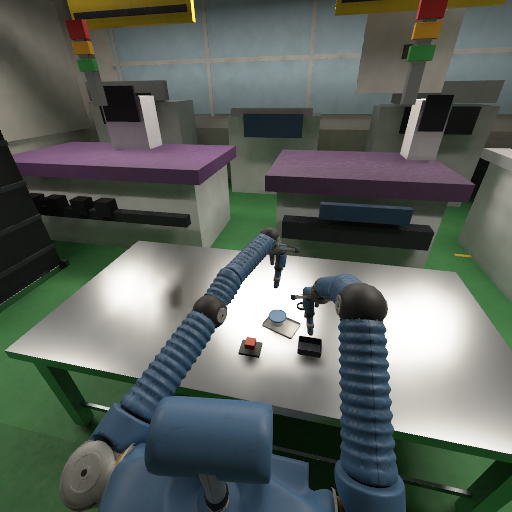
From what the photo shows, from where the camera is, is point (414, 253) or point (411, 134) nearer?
point (414, 253)

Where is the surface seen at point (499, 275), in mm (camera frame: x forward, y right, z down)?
(3112, 2797, 224)

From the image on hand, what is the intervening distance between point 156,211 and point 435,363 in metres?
3.338

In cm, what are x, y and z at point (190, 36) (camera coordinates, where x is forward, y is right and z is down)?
(570.7, -138.0, -462.4)

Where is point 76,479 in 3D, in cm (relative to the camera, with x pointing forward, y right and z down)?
(56.1, -37.2, 46.3)

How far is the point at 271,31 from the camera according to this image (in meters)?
5.381

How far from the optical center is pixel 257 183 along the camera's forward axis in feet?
19.459

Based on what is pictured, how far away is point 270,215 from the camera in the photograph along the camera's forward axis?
4.986m

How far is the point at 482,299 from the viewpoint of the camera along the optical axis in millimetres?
2950

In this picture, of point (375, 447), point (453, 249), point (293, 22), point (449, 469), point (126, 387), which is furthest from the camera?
point (293, 22)

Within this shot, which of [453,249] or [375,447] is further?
[453,249]

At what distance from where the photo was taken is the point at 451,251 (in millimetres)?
3815

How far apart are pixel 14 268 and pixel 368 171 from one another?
4.086m

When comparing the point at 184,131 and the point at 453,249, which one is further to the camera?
the point at 184,131

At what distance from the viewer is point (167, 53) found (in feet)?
19.544

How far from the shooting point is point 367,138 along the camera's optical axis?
5.647 metres

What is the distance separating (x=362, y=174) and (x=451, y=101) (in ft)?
4.502

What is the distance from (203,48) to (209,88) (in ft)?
2.390

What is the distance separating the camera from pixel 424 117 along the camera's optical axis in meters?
3.194

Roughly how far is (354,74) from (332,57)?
551mm

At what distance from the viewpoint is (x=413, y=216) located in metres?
2.968

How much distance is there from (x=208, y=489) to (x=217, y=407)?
0.135 metres

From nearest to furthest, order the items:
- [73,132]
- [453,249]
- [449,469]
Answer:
[449,469]
[453,249]
[73,132]
